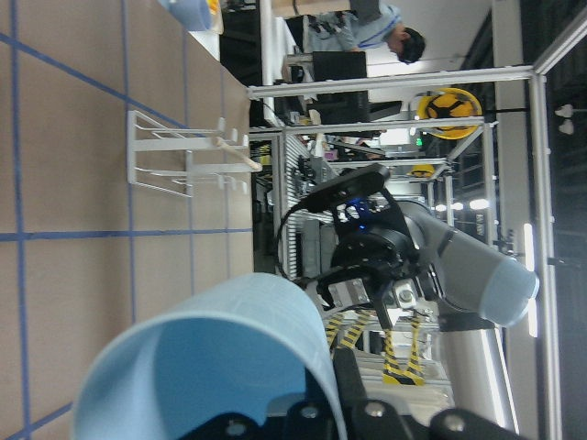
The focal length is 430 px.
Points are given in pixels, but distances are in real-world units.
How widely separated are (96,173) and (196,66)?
0.489m

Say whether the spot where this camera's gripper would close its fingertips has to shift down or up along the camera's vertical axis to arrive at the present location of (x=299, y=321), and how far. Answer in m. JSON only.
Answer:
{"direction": "up", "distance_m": 0.025}

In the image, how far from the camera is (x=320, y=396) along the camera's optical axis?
0.121 metres

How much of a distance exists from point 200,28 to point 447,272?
871 millimetres

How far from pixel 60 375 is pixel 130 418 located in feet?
1.764

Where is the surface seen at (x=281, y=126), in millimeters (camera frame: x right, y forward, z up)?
(-70, 2000, 446)

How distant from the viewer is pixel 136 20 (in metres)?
0.784

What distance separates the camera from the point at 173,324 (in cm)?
17.4

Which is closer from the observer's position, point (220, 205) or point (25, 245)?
point (25, 245)

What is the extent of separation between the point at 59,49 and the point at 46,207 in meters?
0.224

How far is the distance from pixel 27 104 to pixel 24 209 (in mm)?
135

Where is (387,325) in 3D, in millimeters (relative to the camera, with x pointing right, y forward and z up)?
(73, 340, -83)

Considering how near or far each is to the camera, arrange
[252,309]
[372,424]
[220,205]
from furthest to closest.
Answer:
1. [220,205]
2. [252,309]
3. [372,424]

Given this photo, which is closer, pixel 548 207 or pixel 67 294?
pixel 67 294

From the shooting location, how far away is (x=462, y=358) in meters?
0.542

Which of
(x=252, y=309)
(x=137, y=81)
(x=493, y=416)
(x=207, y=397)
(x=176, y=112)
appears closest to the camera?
(x=252, y=309)

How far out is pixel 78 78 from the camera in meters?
0.633

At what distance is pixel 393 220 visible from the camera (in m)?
0.440

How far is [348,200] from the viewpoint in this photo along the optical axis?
1.399 feet

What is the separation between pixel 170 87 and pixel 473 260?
0.720 meters

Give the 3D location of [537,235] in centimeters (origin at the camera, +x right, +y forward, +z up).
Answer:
(72.0, 126.5, -4.0)

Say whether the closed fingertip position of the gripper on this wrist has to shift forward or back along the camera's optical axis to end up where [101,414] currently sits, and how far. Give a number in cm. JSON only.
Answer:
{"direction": "back", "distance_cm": 2.7}

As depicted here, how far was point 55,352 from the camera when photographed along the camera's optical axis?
22.83 inches

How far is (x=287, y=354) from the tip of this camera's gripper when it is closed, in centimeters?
3.9

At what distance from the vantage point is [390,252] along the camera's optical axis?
40.0 cm

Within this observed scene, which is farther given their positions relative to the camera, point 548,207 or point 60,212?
point 548,207

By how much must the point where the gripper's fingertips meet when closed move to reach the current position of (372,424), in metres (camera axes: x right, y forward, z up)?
(0.007, -0.054, 0.006)
